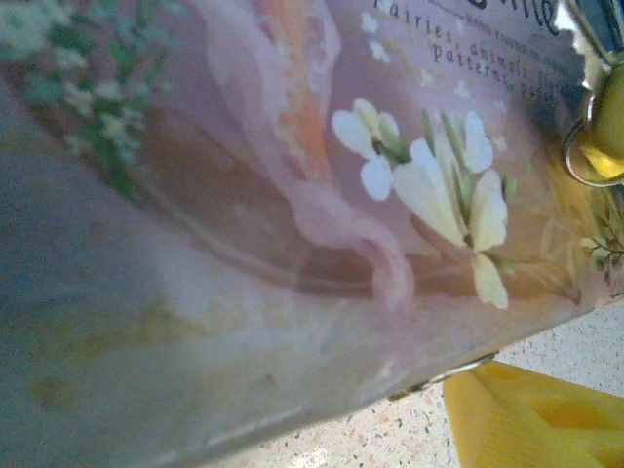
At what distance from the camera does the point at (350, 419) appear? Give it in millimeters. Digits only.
138
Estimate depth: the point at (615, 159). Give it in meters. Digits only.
0.070
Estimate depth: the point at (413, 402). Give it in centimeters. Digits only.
15.9
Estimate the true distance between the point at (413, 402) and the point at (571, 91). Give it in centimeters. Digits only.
12.7
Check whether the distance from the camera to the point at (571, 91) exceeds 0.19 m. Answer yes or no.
no
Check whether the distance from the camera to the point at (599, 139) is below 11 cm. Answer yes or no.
yes
